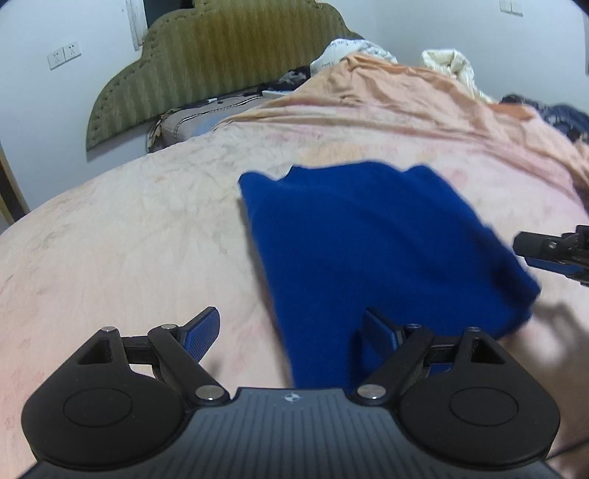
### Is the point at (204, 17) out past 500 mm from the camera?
Yes

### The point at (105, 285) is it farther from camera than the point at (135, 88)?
No

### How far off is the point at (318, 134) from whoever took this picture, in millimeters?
500 mm

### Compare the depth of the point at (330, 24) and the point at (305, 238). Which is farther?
The point at (330, 24)

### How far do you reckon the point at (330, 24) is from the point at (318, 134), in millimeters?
1627 mm

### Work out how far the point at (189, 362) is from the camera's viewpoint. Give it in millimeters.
73 mm

